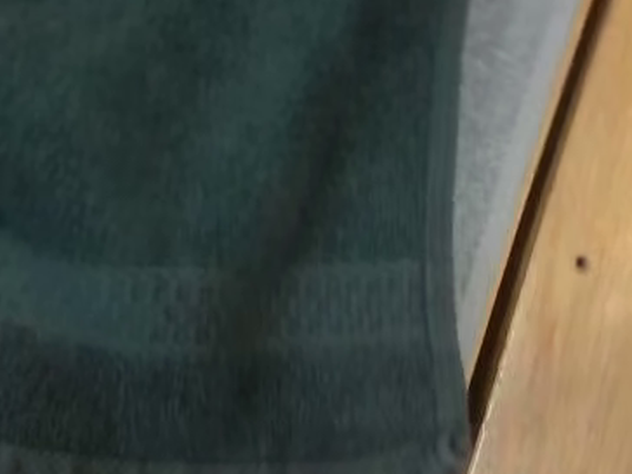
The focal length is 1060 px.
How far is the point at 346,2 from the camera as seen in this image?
0.271 meters

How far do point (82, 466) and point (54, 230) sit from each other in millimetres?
56

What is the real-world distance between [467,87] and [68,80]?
10.2cm

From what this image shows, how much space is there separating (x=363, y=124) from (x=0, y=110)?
0.295ft

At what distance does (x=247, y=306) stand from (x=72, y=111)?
0.064 meters

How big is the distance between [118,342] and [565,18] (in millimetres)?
144

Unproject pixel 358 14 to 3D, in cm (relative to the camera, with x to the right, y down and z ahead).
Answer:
(1.1, -5.8, 27.2)

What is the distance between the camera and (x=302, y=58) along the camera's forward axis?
266 mm

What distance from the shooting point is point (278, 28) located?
0.875ft

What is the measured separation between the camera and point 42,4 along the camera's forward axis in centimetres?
25.9

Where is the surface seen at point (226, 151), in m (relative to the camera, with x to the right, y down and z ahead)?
(-0.022, -0.021, 0.259)

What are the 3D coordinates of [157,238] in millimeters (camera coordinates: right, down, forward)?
(-39, 0, 256)

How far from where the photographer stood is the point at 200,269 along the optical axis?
256 millimetres

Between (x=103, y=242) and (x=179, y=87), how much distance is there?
43mm

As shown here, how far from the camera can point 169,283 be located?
25.5 centimetres

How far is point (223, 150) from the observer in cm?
25.9

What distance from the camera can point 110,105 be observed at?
258mm

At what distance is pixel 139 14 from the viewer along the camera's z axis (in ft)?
0.863
